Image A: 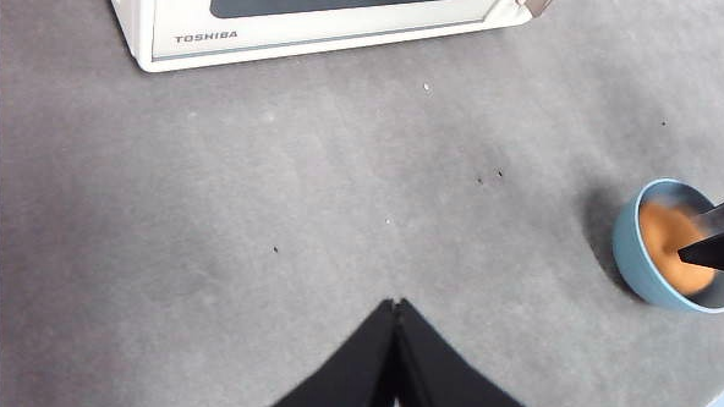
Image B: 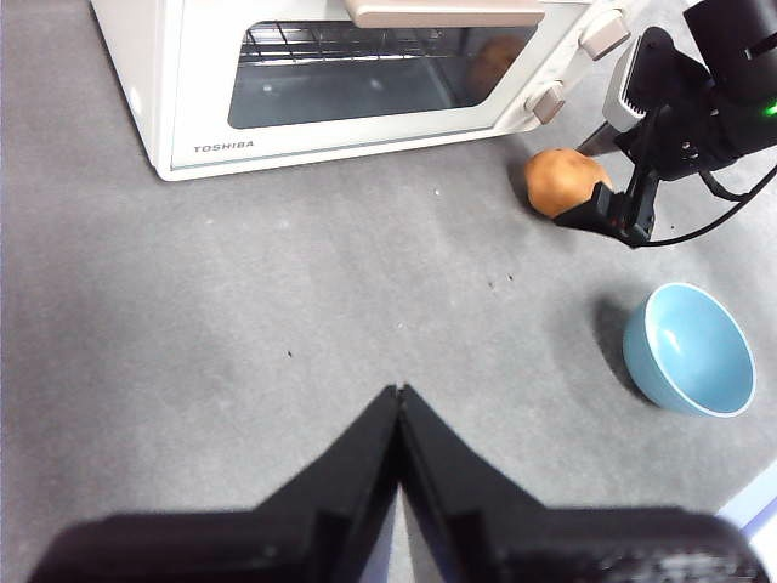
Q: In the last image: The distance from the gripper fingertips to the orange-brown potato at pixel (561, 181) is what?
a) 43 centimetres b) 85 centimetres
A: a
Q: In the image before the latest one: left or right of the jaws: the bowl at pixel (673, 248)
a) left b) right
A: b
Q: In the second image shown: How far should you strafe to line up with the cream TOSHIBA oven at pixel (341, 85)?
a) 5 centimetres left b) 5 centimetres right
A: a
